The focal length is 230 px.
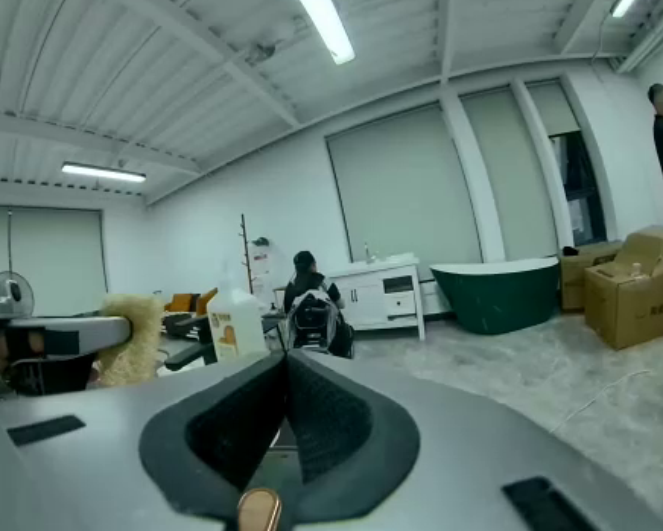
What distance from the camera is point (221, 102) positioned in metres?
2.073

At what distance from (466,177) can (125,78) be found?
3.753 metres

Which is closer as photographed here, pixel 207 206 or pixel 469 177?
pixel 469 177

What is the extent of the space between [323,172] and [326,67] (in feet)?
4.332

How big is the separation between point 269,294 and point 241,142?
7.747ft

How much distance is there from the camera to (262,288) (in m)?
3.019

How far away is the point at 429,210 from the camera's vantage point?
268.8 cm

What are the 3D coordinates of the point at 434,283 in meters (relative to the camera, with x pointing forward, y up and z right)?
(2.605, -0.217, 1.171)

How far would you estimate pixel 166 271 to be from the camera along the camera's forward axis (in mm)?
3959

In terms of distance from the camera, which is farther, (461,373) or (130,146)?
(130,146)

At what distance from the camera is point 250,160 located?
3237mm

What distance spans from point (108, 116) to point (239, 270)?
109.13 inches

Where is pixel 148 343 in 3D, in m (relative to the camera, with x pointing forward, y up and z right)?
(0.162, -0.075, -0.159)

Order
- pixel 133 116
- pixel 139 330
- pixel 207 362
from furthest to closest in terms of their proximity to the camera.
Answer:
pixel 133 116, pixel 207 362, pixel 139 330

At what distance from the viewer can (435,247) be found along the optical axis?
271.7cm

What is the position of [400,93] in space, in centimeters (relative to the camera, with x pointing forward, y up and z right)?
(251.0, 216.5, 98.1)

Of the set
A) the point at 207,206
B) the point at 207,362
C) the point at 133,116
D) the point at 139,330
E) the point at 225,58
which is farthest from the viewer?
the point at 207,206

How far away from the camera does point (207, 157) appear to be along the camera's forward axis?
324.4cm

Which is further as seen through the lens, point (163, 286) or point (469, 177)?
point (163, 286)

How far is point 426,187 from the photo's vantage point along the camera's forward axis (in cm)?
266.8

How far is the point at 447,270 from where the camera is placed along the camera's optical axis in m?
2.179

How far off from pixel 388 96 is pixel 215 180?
9.929 feet

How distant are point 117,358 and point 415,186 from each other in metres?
3.023
